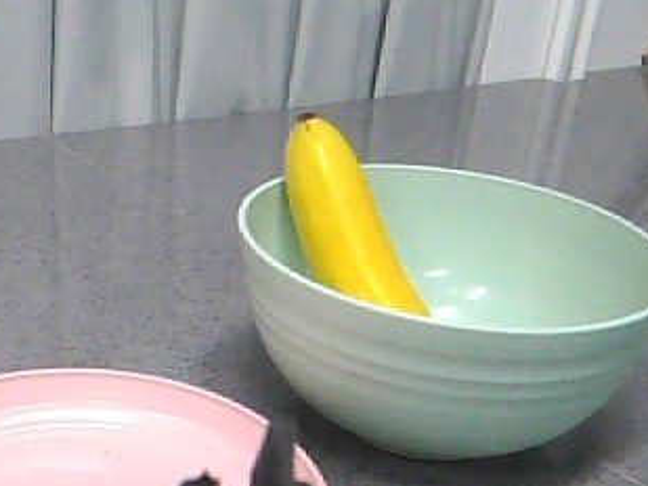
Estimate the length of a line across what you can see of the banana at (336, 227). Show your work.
Real size ~ 4.0 cm
Edges: (302, 243), (376, 209)
Size in pixels = sqrt((376 - 302)**2 + (243 - 209)**2) = 81 px
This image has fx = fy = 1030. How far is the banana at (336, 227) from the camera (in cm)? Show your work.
Distance = focal length * real size / size in pixels = 1030 * 4.0 / 81 = 50.9 cm
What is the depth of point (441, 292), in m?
0.558
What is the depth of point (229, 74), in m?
0.972
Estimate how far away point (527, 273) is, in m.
0.542
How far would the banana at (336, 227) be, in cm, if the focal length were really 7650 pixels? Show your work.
Distance = focal length * real size / size in pixels = 7650 * 4.0 / 81 = 377.8 cm
